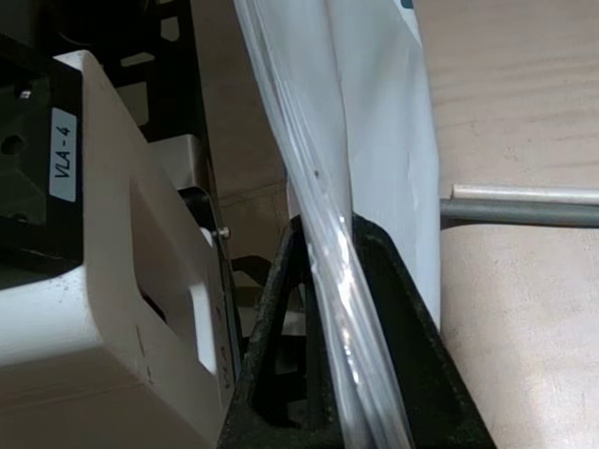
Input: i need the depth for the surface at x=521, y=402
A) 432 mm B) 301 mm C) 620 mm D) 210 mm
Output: B
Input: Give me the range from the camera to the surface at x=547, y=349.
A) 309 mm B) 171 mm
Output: A
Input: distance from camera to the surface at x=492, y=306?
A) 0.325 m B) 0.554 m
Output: A
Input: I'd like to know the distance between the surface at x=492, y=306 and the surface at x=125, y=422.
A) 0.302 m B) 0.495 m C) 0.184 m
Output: C
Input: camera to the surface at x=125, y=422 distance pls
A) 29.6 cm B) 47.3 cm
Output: A
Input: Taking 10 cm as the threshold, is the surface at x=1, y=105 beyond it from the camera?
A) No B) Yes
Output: B
